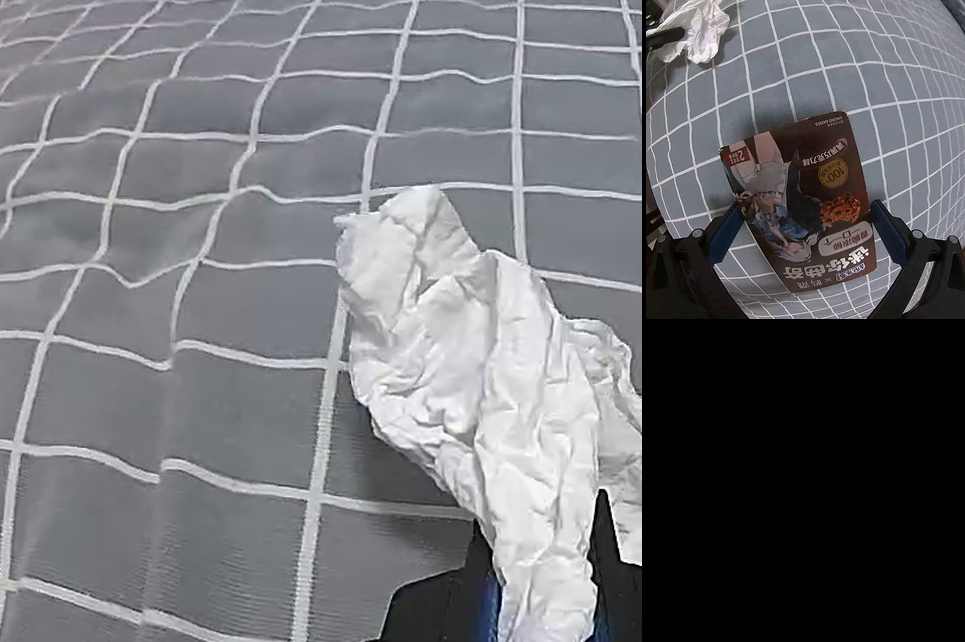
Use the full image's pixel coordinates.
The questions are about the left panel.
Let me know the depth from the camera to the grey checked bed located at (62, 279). Roughly 23.8 cm
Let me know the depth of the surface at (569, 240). Roughly 20.8 cm
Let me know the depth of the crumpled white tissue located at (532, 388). Roughly 11.7 cm
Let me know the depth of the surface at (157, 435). Roughly 18.4 cm
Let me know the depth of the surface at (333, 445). Roughly 17.5 cm
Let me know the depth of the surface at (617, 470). Roughly 11.6 cm
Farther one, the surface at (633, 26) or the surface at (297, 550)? The surface at (633, 26)
